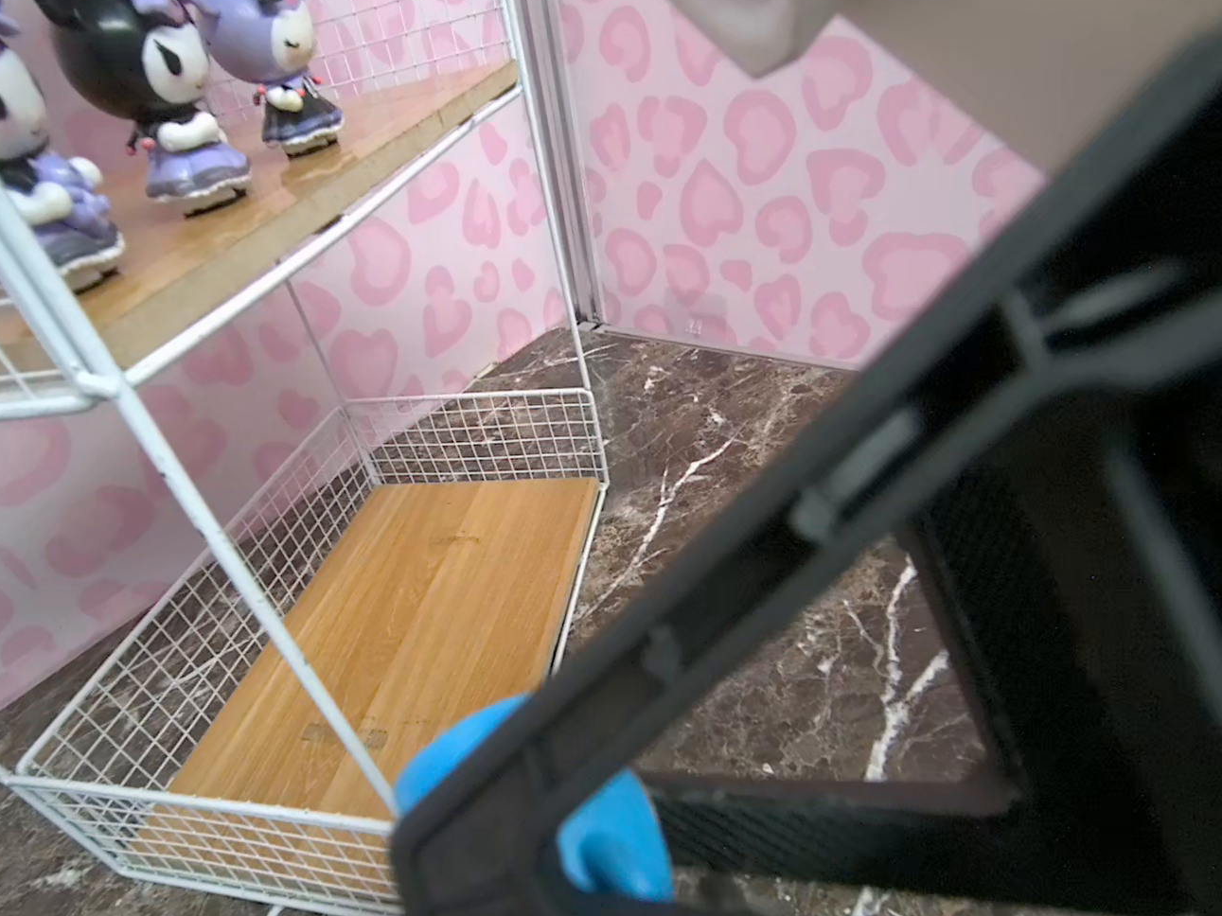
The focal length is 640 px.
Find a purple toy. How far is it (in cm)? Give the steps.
Pixel: (259, 31)
Edge pixels: (228, 72), (315, 45)
Span in pixels = sqrt((315 - 228)^2 + (72 - 45)^2) = 91 px
True span ≈ 2.9 cm
Depth = focal length * true span / span in pixels = 640 * 2.9 / 91 = 20.4 cm
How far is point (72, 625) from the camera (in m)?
0.481
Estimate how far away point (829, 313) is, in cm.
63.2
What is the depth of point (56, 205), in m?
0.132
